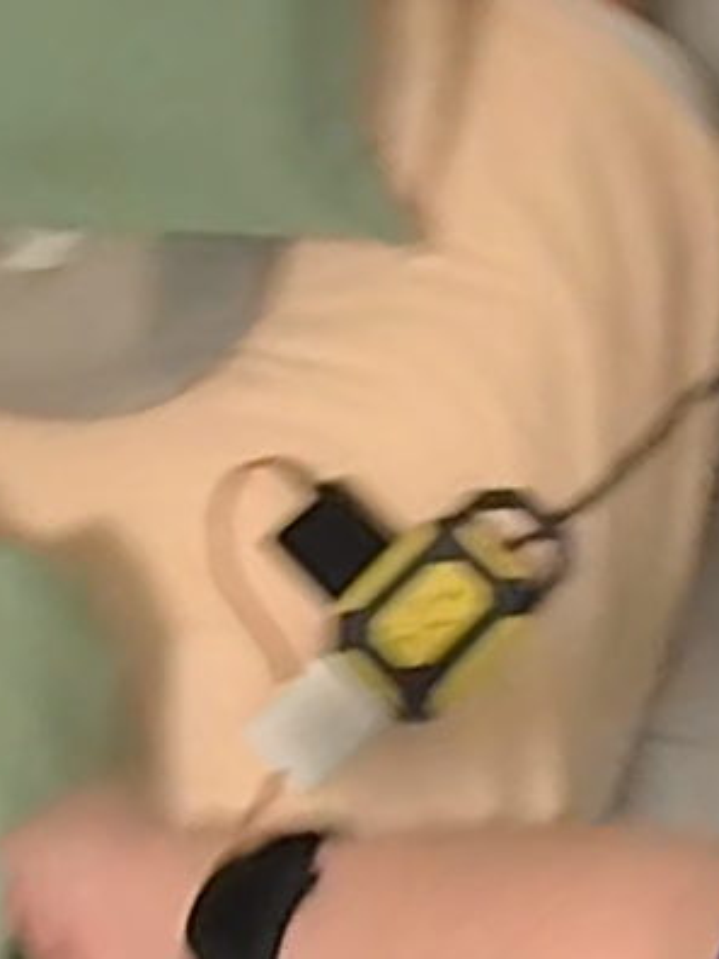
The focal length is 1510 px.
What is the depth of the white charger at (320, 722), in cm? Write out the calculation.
Edge pixels: (266, 764), (367, 678)
Real size ≈ 7.2 cm
Apparent size = √((367 - 266)² + (764 - 678)²) = 133 px
Depth = focal length · real size / apparent size = 1510 · 7.2 / 133 = 81.7 cm
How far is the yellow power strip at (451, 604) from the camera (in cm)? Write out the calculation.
Edge pixels: (557, 514), (381, 696)
Real size ≈ 14.2 cm
Apparent size = √((557 - 381)² + (696 - 514)²) = 253 px
Depth = focal length · real size / apparent size = 1510 · 14.2 / 253 = 84.8 cm
